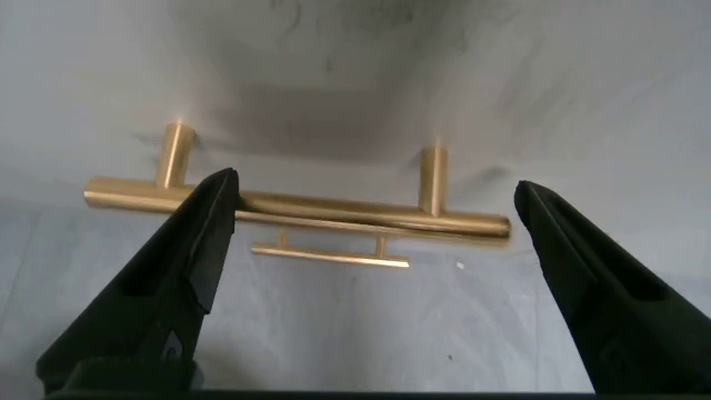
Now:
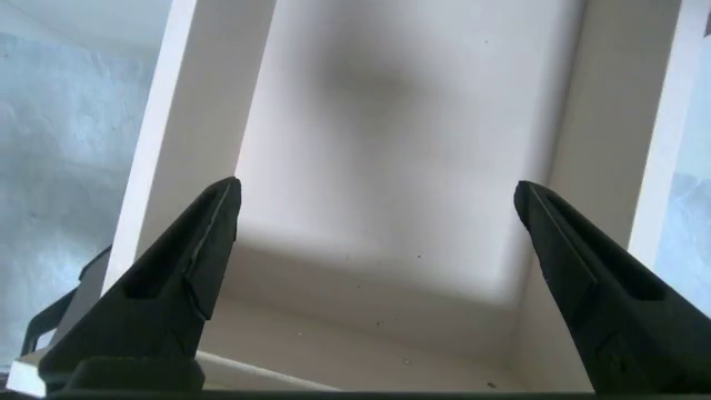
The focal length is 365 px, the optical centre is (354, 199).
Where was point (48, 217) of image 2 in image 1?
out of view
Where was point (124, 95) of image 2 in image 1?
out of view
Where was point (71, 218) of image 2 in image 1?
out of view
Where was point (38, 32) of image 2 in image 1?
out of view
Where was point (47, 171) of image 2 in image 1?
out of view
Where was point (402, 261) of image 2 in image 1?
out of view
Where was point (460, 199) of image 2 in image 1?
out of view
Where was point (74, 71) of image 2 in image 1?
out of view
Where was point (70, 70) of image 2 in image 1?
out of view
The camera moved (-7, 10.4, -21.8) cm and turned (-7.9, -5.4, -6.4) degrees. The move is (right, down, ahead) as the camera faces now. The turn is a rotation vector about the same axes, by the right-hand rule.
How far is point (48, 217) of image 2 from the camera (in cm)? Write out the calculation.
In image 1: out of view, so can't triangulate
Estimated depth ≈ 78.8 cm
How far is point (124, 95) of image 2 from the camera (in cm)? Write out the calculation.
In image 1: out of view, so can't triangulate
Estimated depth ≈ 78.6 cm
